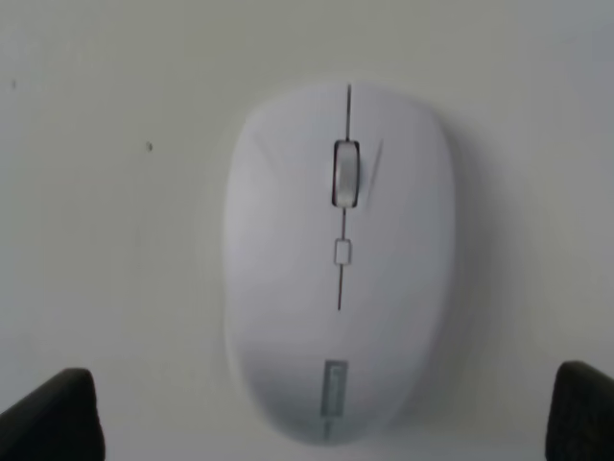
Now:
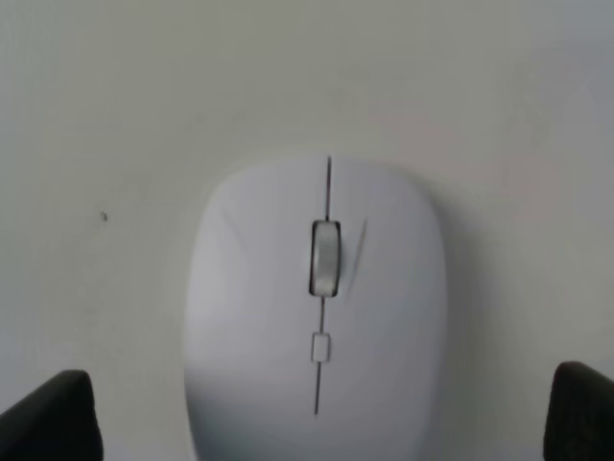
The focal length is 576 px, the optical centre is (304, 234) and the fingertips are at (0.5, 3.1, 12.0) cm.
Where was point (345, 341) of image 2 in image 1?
[364, 247]
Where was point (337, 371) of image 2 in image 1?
[356, 272]
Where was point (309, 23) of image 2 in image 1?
out of view
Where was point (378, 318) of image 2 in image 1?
[393, 227]
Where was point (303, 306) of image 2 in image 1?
[326, 216]
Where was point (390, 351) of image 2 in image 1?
[404, 257]
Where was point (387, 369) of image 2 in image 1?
[401, 273]
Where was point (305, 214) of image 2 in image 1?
[328, 136]
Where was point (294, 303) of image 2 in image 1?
[318, 214]
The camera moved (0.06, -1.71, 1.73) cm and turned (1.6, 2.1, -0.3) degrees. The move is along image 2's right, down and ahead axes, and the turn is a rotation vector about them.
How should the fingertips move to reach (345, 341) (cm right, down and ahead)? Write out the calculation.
Match in image 1: (364, 247)
Lens distortion: small
Corrected for the turn = (364, 247) rotated by (-1.6, -2.1, 0.3) degrees = (343, 263)
Disparity in y = 263 - 341 = -78 px
Pixels from centre = 263 - 234 = 29 px
Depth = (focal length * move down - pixels from centre * move ahead) / disparity = (576 * (-1.71) - 29 * 1.73) / (-78) = (-984.96 - 50.17) / (-78) = -1035.13 / (-78) = 13.3 cm
Right of the camera = (x - centre x) * depth / focal length = (345 - 304) * 13.3 / 576 = 0.9 cm
Down from the camera = (y - centre y) * depth / focal length = (341 - 234) * 13.3 / 576 = 2.5 cm
From the fingertips = (right, down, depth) - fingertips = (0.9, 2.5, 13.3) - (0.5, 3.1, 12.0) = (0.4, -0.6, 1.3) cm
Between the fingers? maybe
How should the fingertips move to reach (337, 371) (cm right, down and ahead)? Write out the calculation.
Match in image 1: (356, 272)
Lens distortion: small
Corrected for the turn = (356, 272) rotated by (-1.6, -2.1, 0.3) degrees = (335, 288)
Disparity in y = 288 - 371 = -83 px
Pixels from centre = 288 - 234 = 54 px
Depth = (focal length * move down - pixels from centre * move ahead) / disparity = (576 * (-1.71) - 54 * 1.73) / (-83) = (-984.96 - 93.42) / (-83) = -1078.38 / (-83) = 13.0 cm
Right of the camera = (x - centre x) * depth / focal length = (337 - 304) * 13.0 / 576 = 0.7 cm
Down from the camera = (y - centre y) * depth / focal length = (371 - 234) * 13.0 / 576 = 3.1 cm
From the fingertips = (right, down, depth) - fingertips = (0.7, 3.1, 13.0) - (0.5, 3.1, 12.0) = (0.2, 0.0, 1.0) cm
Between the fingers? maybe
